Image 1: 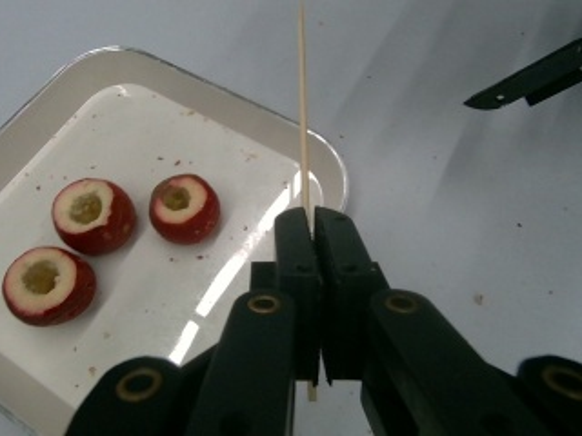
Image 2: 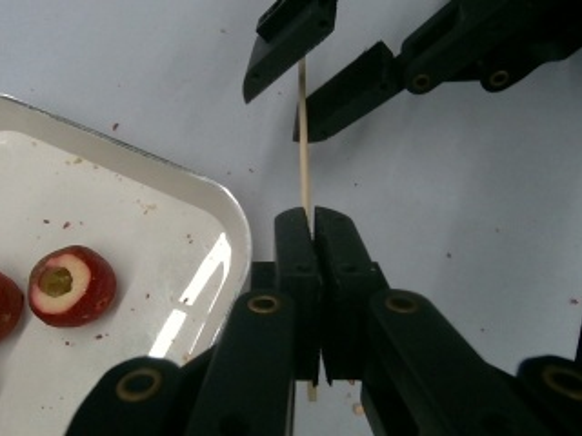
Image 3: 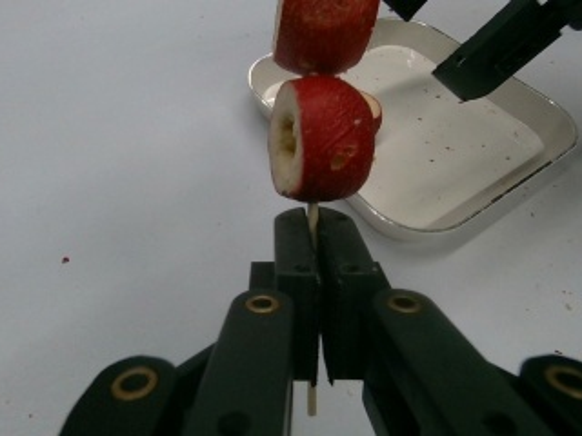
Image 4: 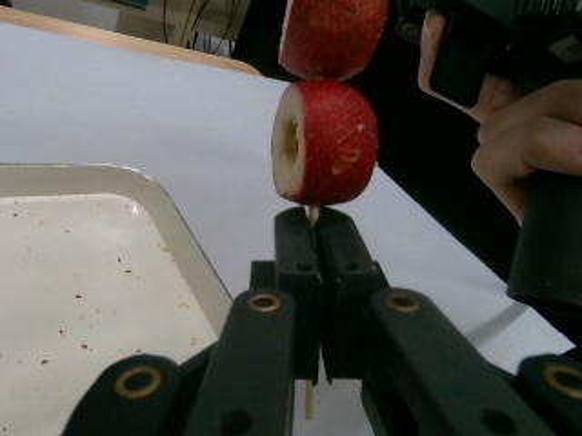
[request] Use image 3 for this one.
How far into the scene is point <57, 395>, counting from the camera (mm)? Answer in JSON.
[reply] {"result_mm": 136}
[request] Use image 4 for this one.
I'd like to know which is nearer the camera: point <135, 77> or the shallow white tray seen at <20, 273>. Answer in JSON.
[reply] {"result": "shallow white tray seen at <20, 273>"}
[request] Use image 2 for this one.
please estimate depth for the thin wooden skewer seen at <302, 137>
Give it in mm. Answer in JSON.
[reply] {"result_mm": 143}
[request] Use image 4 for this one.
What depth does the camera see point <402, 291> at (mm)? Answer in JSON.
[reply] {"result_mm": 74}
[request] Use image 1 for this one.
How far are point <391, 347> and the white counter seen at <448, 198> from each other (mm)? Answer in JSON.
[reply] {"result_mm": 136}
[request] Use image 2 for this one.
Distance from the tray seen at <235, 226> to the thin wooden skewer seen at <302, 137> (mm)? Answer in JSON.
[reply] {"result_mm": 42}
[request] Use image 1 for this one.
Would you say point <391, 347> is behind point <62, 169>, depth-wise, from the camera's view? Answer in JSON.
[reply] {"result": false}
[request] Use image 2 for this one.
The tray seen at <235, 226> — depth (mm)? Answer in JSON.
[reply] {"result_mm": 151}
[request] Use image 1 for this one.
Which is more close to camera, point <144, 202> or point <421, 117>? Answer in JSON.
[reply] {"result": "point <144, 202>"}
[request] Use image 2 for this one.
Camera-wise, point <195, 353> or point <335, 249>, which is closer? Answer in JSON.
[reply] {"result": "point <335, 249>"}
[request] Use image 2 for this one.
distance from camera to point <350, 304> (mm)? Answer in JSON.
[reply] {"result_mm": 75}
